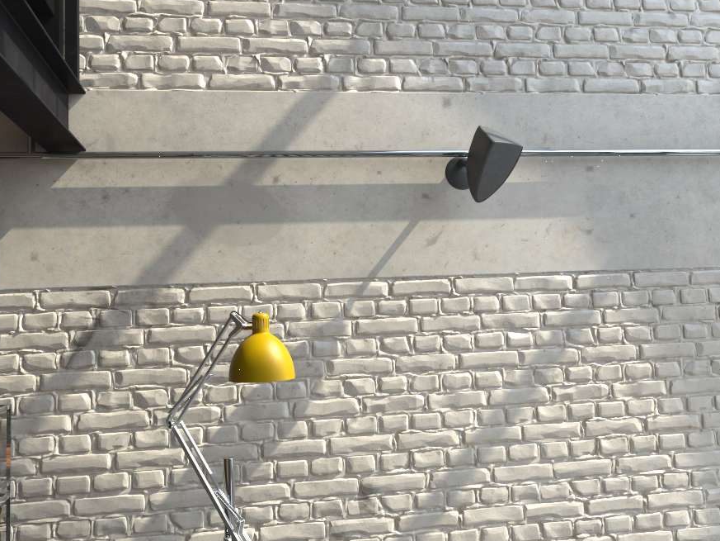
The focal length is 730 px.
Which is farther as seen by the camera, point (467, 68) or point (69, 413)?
point (467, 68)

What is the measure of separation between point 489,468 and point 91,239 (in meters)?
1.84

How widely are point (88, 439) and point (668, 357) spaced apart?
2.41m

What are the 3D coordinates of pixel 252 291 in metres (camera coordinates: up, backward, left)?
(-0.08, -2.91, 0.43)

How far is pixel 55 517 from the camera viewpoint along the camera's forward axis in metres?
2.73

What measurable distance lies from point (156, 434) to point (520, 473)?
4.84 feet

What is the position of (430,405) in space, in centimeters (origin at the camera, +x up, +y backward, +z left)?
(-55, -300, -29)

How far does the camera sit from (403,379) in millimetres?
2990

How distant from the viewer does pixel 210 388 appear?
286cm

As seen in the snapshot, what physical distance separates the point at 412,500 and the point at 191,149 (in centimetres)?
166

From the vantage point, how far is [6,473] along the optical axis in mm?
2687

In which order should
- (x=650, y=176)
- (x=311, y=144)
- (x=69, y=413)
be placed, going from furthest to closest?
(x=650, y=176) > (x=311, y=144) > (x=69, y=413)

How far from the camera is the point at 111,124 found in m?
2.84

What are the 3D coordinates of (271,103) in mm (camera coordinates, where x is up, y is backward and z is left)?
(683, -2956, 362)

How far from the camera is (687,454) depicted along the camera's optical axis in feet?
10.5

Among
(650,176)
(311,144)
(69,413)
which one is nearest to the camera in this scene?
(69,413)

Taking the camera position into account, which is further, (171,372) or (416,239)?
(416,239)

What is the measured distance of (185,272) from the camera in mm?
2860

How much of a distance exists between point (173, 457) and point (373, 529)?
83 cm

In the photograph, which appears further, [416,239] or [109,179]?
[416,239]

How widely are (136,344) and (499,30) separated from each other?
201 centimetres

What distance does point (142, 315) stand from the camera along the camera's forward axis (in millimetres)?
2822

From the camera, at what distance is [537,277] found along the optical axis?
3118mm
